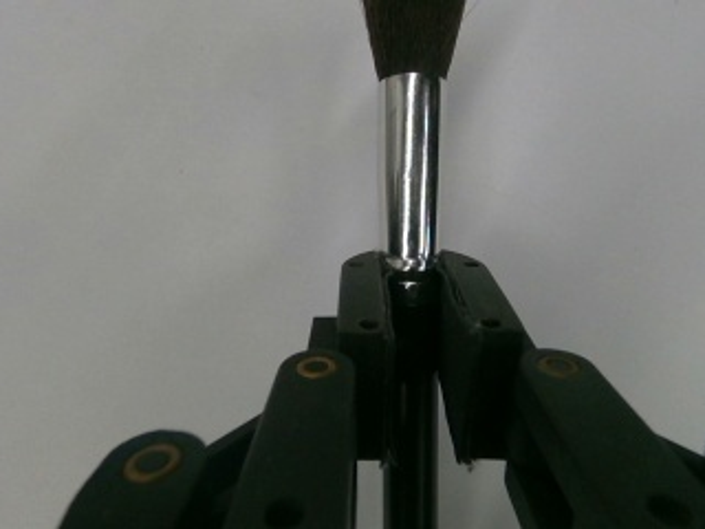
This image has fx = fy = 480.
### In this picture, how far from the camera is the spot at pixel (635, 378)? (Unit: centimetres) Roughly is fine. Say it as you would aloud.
Thirteen centimetres.

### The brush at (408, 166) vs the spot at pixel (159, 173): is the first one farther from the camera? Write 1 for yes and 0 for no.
0

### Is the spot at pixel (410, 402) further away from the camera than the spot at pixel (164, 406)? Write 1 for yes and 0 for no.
0

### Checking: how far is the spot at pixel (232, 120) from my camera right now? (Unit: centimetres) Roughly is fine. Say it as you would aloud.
Fourteen centimetres.

